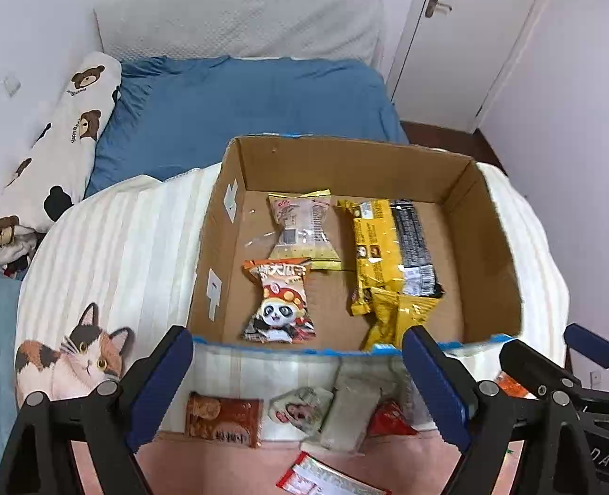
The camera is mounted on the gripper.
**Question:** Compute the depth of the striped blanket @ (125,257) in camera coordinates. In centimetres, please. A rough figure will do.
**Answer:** 33

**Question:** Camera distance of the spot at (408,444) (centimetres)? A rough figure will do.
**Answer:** 28

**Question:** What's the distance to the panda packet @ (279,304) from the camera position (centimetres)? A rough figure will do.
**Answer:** 31

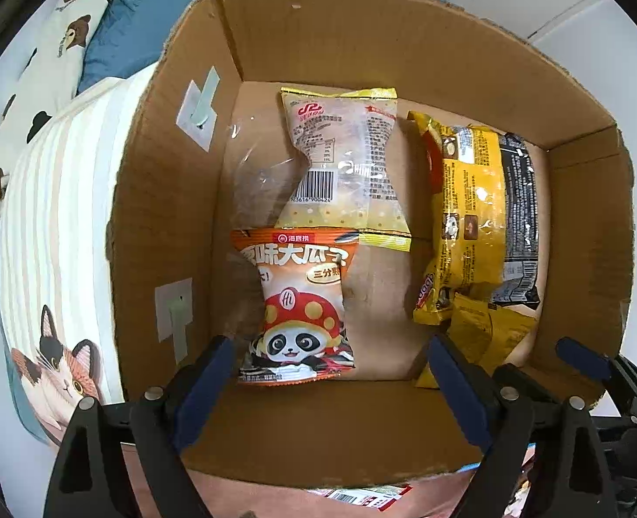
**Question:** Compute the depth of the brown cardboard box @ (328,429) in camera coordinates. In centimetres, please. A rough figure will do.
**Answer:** 14

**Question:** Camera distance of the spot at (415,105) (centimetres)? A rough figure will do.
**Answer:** 19

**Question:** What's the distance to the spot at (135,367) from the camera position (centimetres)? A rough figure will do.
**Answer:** 9

